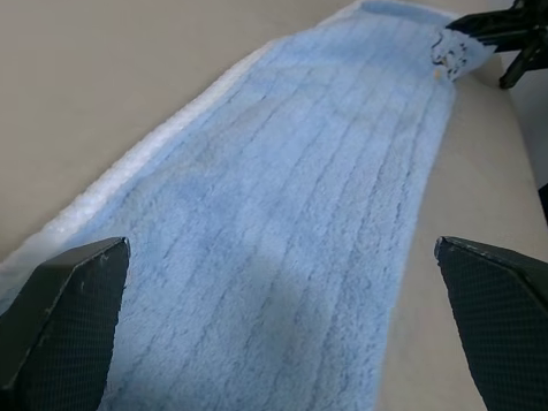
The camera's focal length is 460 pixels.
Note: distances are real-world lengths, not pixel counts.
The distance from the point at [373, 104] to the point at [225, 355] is 184 millimetres.
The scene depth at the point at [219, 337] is 128 millimetres.
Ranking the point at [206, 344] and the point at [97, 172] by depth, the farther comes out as the point at [97, 172].
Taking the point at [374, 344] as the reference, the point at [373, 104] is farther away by 110 millimetres.
